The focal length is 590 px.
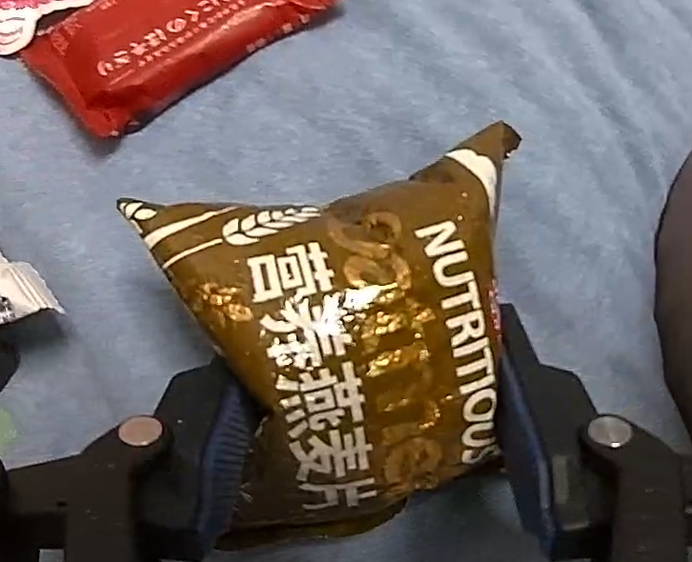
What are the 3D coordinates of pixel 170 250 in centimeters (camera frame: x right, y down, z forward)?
(-3.0, -0.5, 9.6)

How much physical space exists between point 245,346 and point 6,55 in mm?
129

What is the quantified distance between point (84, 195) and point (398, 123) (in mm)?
84

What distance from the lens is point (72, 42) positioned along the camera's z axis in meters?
0.142

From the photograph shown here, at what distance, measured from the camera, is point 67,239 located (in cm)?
13.6

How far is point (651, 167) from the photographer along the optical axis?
15.3 centimetres

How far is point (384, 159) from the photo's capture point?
0.144 m

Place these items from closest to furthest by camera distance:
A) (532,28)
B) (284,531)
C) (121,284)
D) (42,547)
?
1. (42,547)
2. (284,531)
3. (121,284)
4. (532,28)

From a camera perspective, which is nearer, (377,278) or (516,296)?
(377,278)

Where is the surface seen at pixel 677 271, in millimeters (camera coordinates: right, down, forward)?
(89, 1, 141)

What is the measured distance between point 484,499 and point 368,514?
0.030 meters

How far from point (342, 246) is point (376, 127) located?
6.0 centimetres

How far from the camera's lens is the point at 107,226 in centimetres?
13.7

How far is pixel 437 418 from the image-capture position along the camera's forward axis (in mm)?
99

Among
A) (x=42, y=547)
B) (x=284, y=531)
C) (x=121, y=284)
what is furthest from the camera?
(x=121, y=284)

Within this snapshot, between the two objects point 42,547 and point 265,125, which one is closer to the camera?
point 42,547

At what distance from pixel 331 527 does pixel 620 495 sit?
0.066 meters

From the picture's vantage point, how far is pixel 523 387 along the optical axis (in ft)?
0.307

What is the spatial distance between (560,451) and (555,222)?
0.080 m

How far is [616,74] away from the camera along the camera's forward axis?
0.157 metres

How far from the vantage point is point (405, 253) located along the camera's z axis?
0.098 m

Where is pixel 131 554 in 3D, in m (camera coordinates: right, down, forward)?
(-0.025, 0.034, 0.061)
